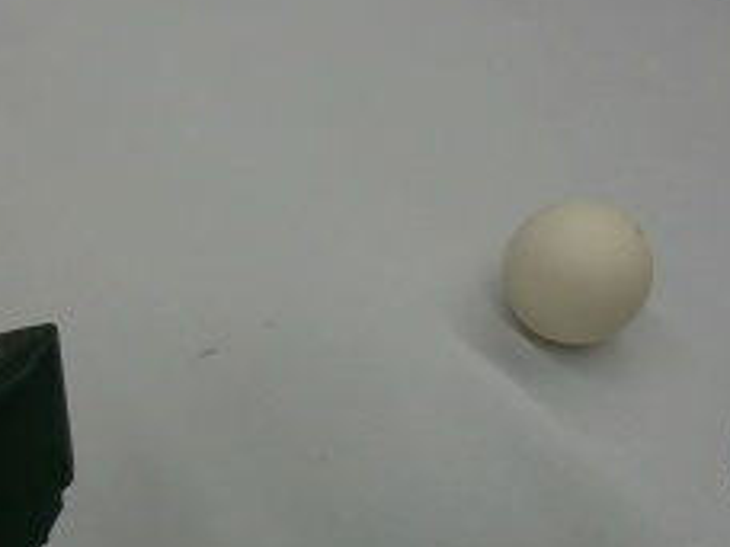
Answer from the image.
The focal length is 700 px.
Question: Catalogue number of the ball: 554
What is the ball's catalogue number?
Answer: 554

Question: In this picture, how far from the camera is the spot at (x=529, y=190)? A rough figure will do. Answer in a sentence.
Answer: In this image, the depth of the spot at (x=529, y=190) is roughly 25 cm.

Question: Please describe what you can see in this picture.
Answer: A cream-coloured ball sits on a plain pale surface with a few small dark marks, and part of a dark object shows at the lower left edge.

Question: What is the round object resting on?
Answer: A pale, plain surface

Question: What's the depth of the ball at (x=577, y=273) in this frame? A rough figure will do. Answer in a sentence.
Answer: The ball at (x=577, y=273) appears at a camera distance of 18 cm.

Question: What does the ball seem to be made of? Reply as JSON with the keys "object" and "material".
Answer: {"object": "ball", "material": "plastic or rubber"}

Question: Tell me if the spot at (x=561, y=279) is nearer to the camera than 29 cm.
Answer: Yes.

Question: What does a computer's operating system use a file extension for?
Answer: To identify the file's type

